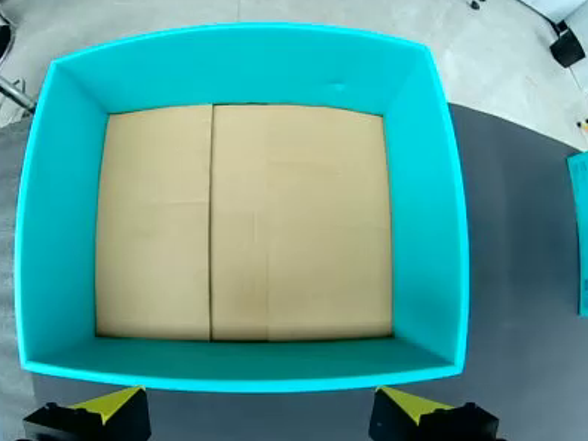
* **the empty teal box seen at (x=42, y=238) or pixel (x=364, y=337) in front:** The empty teal box seen at (x=42, y=238)
* **the empty teal box seen at (x=42, y=238) distance from pixel (x=364, y=337):** 13.9 inches
* **camera depth of pixel (x=98, y=279):** 12.2 inches
* **sensor-to-pixel (x=507, y=189) distance:** 15.7 inches
* **pixel (x=270, y=72)/pixel (x=514, y=199) farther from lens:** Pixel (x=514, y=199)
* **pixel (x=401, y=170)/pixel (x=266, y=371) farther from lens:** Pixel (x=401, y=170)
